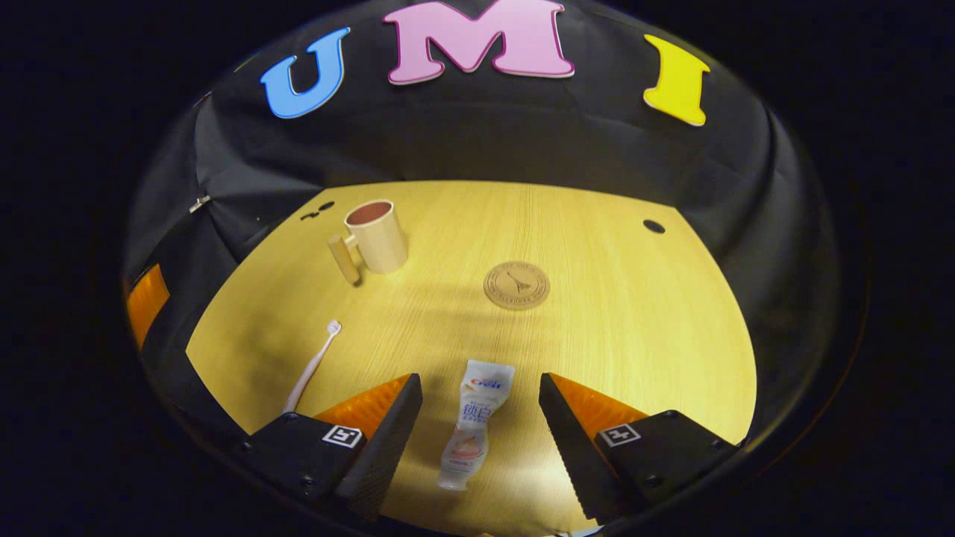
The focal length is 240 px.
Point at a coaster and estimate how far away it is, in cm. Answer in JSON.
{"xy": [515, 282], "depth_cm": 32.1}
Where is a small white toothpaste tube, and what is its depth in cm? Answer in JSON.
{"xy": [489, 377], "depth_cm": 20.6}
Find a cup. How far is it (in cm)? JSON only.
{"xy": [376, 237], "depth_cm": 30.0}
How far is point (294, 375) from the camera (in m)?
0.218
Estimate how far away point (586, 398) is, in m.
0.102
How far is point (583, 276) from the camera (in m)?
0.324
